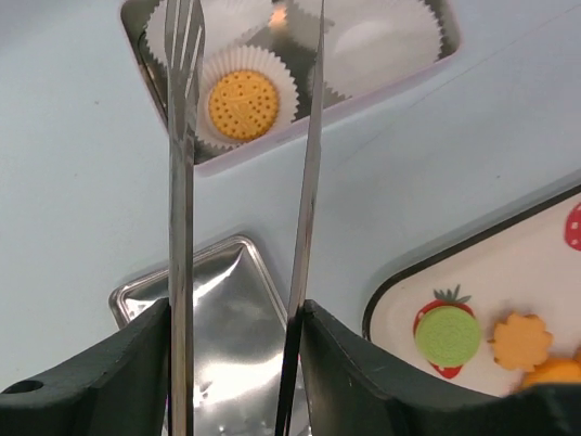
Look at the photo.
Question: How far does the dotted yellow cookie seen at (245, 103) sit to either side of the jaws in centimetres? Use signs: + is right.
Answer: +0.6

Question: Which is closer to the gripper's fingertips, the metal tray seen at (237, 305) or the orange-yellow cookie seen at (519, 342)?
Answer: metal tray

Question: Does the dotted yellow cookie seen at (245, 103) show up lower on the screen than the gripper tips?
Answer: no

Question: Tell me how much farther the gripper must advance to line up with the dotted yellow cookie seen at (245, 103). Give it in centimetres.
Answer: 18.7

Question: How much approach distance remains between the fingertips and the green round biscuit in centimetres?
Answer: 7.0

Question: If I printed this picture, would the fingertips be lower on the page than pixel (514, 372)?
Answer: no

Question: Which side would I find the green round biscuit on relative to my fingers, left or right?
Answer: right

